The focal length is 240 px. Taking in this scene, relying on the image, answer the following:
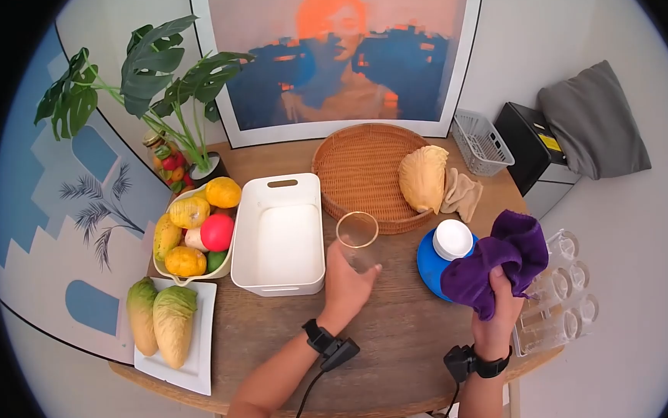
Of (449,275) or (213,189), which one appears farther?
(213,189)

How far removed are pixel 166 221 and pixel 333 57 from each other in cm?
53.8

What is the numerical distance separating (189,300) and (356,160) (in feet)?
1.76

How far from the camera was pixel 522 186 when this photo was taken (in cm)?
55.3

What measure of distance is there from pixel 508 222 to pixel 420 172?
0.30 m

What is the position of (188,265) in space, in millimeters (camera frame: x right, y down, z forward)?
(-283, 103, 386)

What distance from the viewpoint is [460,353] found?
9.80 inches

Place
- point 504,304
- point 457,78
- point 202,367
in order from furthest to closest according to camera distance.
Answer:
point 457,78, point 202,367, point 504,304

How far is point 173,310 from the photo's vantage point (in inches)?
13.08

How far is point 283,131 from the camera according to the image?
0.69 metres

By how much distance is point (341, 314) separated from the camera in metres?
0.34

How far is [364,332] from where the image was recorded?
399 mm

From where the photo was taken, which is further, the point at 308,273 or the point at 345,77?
the point at 345,77

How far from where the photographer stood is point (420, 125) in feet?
2.20

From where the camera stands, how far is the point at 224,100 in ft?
1.84

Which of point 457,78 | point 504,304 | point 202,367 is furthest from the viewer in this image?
point 457,78

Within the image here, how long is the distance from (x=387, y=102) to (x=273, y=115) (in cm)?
32.3

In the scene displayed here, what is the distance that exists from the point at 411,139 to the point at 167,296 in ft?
2.35

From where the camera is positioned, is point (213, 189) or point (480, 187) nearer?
point (213, 189)

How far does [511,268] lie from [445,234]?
0.853 ft

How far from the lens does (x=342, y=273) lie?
36.8 centimetres

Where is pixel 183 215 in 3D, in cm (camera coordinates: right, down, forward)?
(-29.4, 0.9, 39.4)

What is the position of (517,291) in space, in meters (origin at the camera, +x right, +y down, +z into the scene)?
(0.204, 0.089, 0.193)
